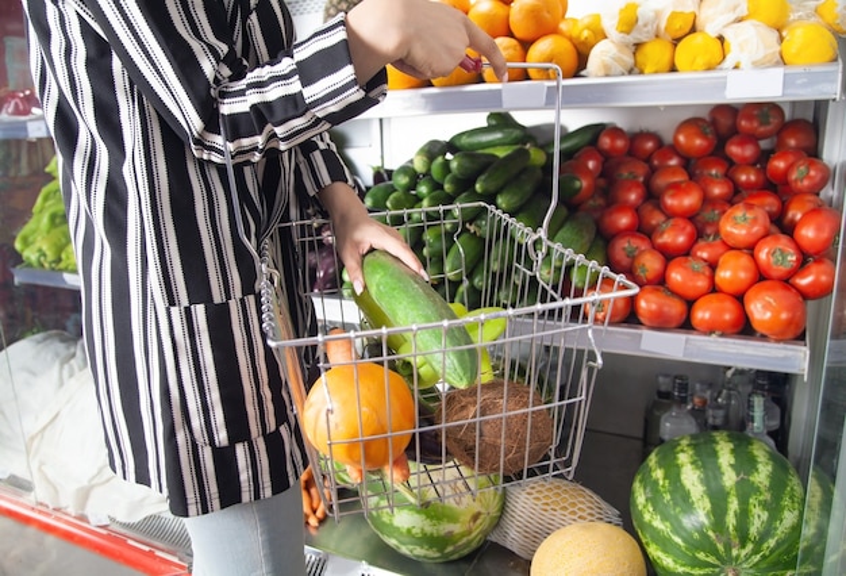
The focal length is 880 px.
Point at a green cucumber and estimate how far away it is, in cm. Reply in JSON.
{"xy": [416, 310], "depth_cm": 79.6}
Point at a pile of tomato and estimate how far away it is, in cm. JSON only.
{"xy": [715, 219], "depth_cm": 152.7}
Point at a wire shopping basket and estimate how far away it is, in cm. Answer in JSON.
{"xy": [445, 414], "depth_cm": 81.5}
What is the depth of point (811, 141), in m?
1.539
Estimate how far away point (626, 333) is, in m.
1.450
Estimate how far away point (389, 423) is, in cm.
75.3
